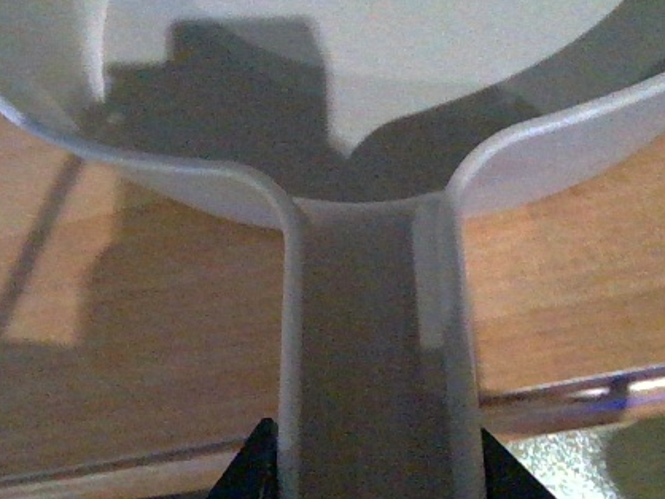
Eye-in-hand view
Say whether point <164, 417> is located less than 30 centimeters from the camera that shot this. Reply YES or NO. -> YES.
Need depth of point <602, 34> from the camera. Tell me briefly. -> Point <602, 34> sits about 17.4 centimeters away.
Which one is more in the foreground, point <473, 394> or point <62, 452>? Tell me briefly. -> It's point <473, 394>.
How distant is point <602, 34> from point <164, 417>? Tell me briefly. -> Close to 15.5 centimeters.
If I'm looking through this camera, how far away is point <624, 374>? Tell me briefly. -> I'd estimate 15.1 centimeters.
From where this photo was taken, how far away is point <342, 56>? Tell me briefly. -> Point <342, 56> sits about 18.9 centimeters away.
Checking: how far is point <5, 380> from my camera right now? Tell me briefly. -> About 18.0 centimeters from the camera.
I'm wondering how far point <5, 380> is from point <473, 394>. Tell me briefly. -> It comes to 15.0 centimeters.
